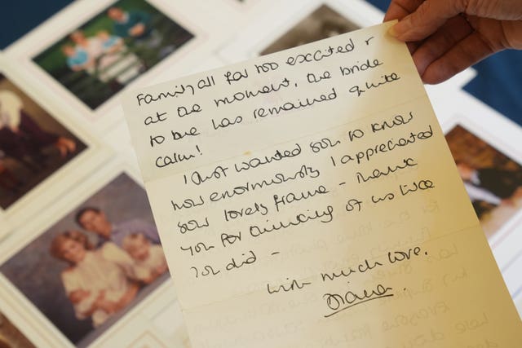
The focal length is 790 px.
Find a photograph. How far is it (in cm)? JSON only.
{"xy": [312, 29], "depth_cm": 60.5}
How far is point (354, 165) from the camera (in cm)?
40.6
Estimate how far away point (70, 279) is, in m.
0.551
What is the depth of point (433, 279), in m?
0.398
